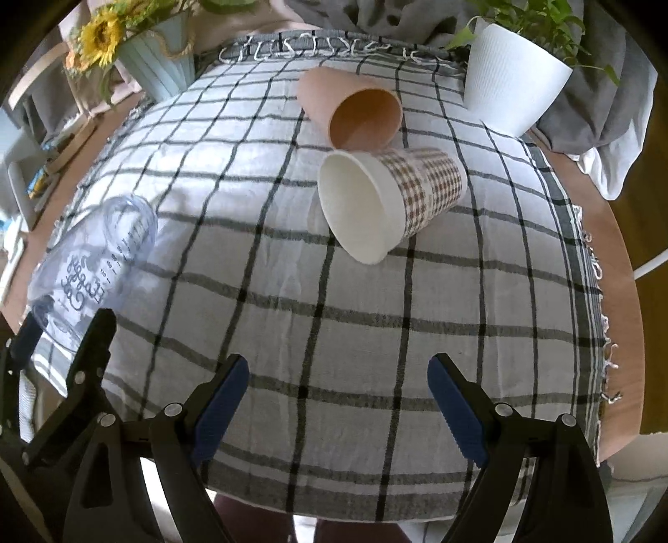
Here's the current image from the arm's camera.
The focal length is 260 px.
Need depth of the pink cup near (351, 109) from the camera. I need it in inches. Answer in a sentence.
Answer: In this image, the depth of the pink cup near (351, 109) is roughly 8.4 in.
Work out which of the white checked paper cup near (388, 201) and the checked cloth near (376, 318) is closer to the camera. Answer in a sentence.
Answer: Between the white checked paper cup near (388, 201) and the checked cloth near (376, 318), the one more in the foreground is the white checked paper cup.
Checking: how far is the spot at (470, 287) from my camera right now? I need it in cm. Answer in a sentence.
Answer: The camera is separated from the spot at (470, 287) by 17.3 cm.
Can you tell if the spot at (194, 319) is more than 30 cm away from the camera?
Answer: No
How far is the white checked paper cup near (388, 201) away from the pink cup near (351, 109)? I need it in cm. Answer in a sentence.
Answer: From the white checked paper cup near (388, 201) to the pink cup near (351, 109) it is 16.2 cm.
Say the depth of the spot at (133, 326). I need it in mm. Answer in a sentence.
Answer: The spot at (133, 326) lies at roughly 157 mm from the camera.
